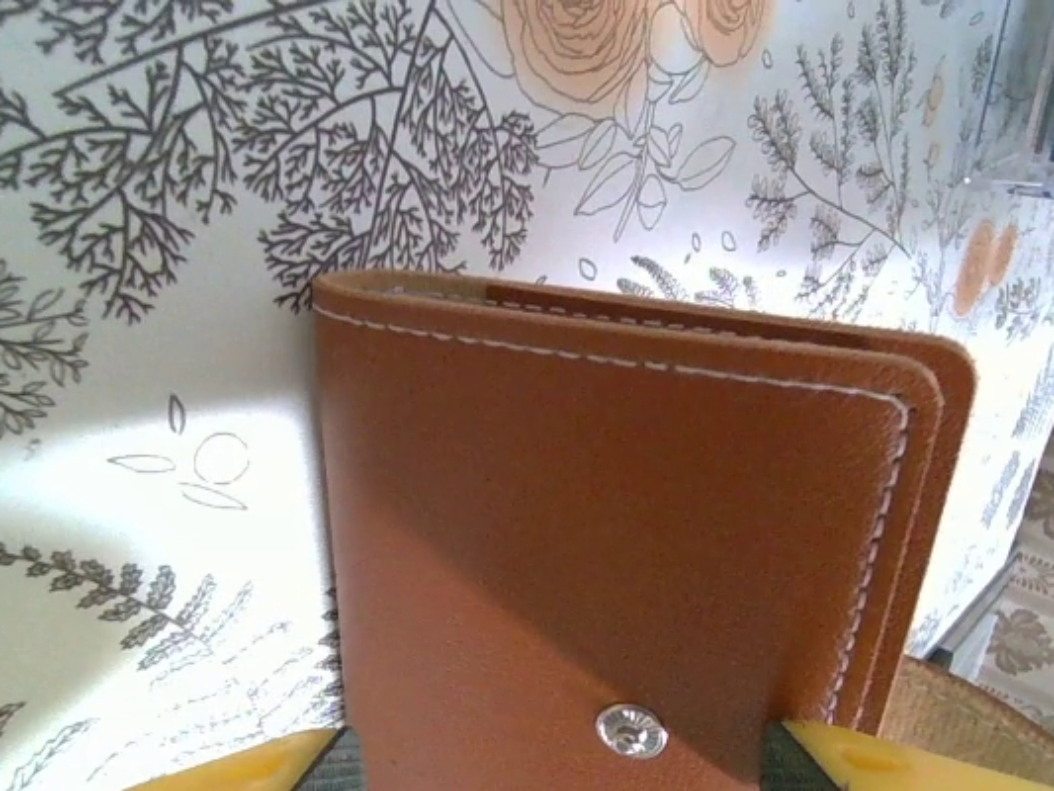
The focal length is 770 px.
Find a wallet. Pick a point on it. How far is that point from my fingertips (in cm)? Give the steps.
Where the fingertips would meet: at (563, 757), depth ≈ 9.4 cm
Wallet: at (635, 525), depth ≈ 9.1 cm
Ahead = object depth - fingertip depth = 9.1 - 9.4 = -0.3 cm
Right of the fingertips ≈ 0.8 cm
Down from the fingertips ≈ -2.9 cm
Straight-line distance = √(ahead² + right² + down²) = √((-0.3)² + 0.8² + (-2.9)²) = 3.0 cm
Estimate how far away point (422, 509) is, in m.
0.100
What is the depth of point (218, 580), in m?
0.103
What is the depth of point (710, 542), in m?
0.089
